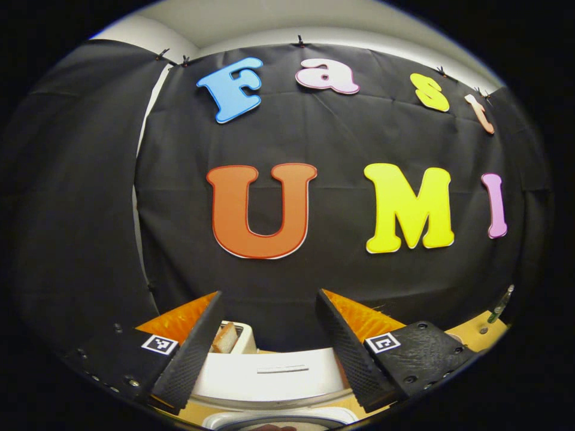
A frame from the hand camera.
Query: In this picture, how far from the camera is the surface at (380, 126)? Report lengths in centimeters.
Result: 48.3 cm
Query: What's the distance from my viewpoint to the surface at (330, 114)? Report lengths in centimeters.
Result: 49.8 cm
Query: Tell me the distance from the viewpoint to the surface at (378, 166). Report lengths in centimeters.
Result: 48.8 cm
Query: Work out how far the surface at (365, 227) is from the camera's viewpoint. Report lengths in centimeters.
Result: 48.9 cm
